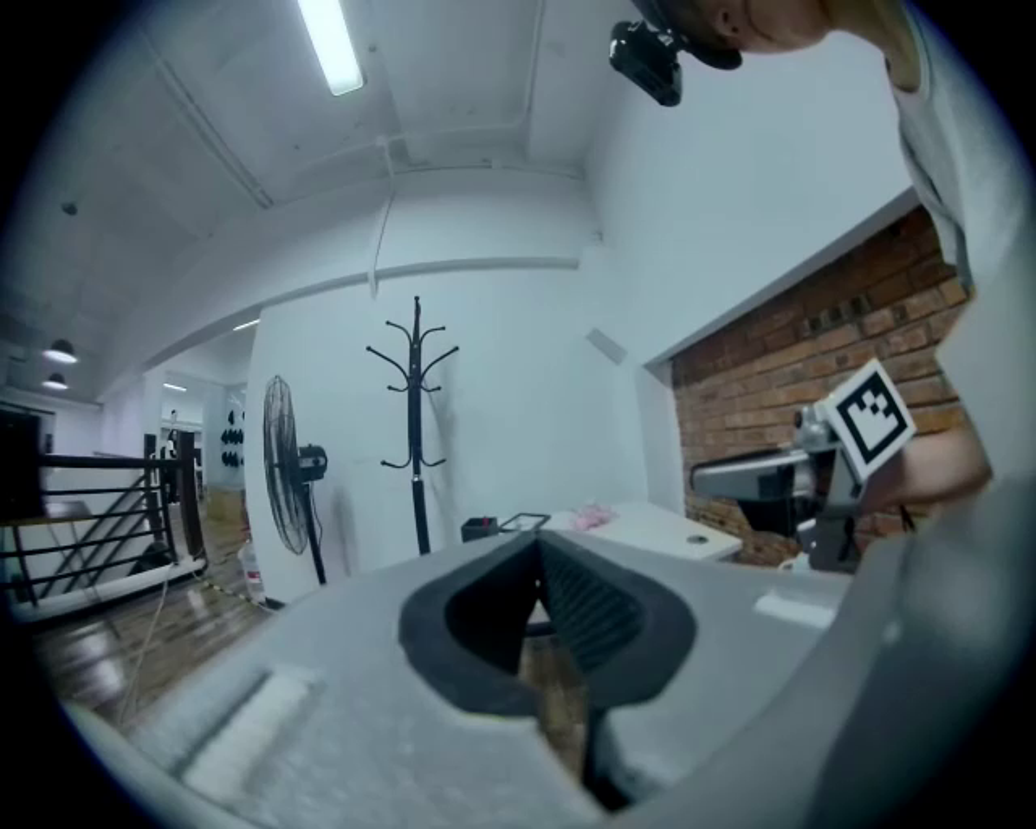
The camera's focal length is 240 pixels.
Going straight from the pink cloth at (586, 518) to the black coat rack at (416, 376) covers 86.7 centimeters.
